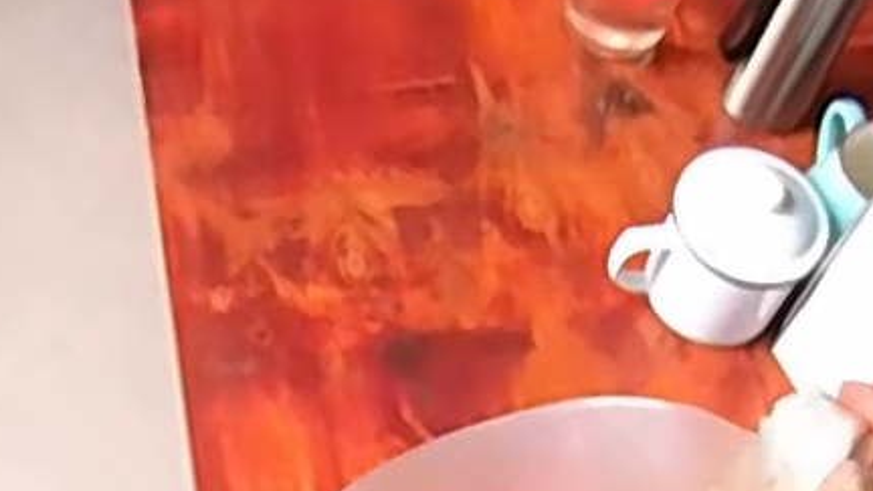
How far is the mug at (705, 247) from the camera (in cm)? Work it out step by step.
Endpoints: (792, 164), (661, 323)
Real size ≈ 12.8 cm
Size in the image = √((792 − 661)² + (323 − 164)²) = 206 px
Focal length ≈ 1370 px
Distance from the camera = focal length × real size / size in the image = 1370 × 12.8 / 206 = 85.1 cm
